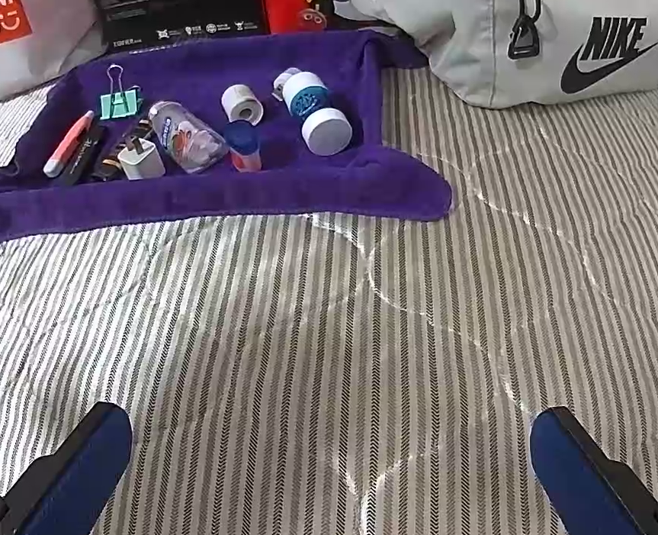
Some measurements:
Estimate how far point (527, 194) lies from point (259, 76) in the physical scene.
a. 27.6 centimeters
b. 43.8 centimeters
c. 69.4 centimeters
a
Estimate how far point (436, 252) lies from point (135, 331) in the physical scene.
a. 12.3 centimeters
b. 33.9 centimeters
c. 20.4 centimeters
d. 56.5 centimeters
c
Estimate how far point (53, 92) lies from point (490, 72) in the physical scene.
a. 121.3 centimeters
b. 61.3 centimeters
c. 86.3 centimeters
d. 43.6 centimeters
d
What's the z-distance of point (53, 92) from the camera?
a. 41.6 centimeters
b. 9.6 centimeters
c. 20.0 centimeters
a
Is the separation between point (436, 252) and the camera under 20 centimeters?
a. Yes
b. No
b
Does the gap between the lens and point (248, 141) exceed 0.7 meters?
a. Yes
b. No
b
